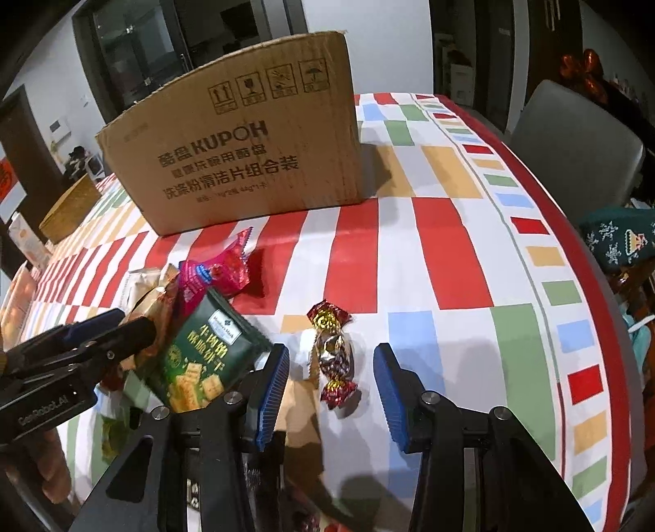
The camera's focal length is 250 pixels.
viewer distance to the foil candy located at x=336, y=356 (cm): 12.4
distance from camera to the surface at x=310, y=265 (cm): 18.4
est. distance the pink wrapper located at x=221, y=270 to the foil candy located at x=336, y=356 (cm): 9.5
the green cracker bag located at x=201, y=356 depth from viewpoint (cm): 12.3
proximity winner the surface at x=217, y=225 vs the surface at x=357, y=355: surface at x=357, y=355
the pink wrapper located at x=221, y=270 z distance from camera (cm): 15.9
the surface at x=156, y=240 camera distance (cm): 24.5
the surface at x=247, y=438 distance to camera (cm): 6.4
